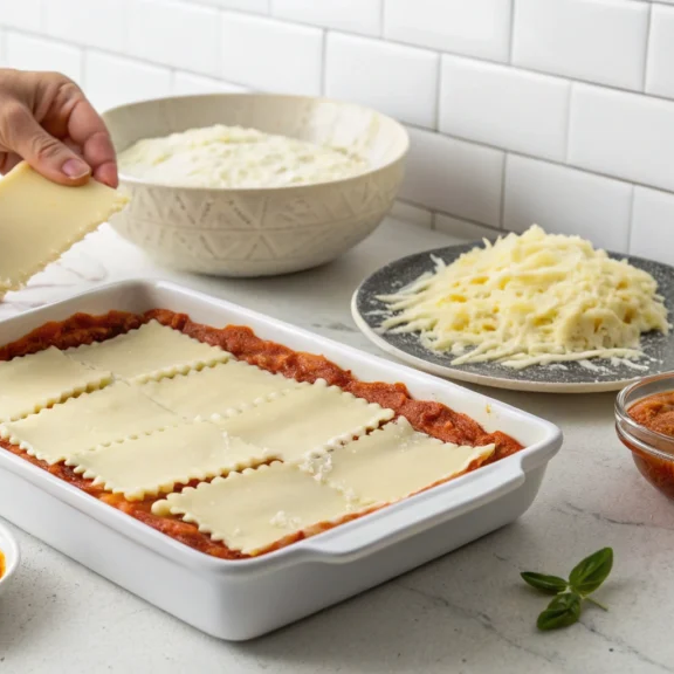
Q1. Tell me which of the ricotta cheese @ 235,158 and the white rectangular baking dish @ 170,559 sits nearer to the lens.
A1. white rectangular baking dish

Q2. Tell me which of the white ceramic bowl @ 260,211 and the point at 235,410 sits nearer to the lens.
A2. point at 235,410

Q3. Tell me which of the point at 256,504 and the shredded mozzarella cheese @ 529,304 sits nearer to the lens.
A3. point at 256,504

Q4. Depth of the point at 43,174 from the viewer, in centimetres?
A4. 134.4

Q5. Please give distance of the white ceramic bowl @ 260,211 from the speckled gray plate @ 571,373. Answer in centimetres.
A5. 27.5

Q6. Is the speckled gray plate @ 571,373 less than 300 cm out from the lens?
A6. Yes

